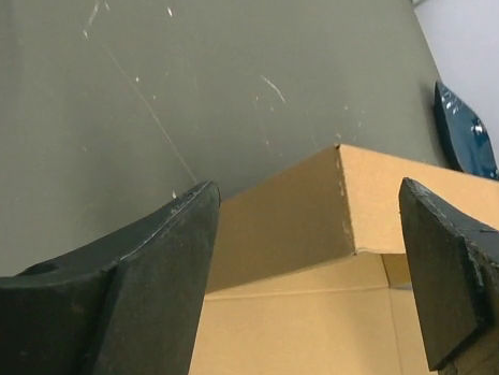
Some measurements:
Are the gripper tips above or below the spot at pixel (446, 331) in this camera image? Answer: above
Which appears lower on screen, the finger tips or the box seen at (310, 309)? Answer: the box seen at (310, 309)
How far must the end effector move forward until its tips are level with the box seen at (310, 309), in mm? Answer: 49
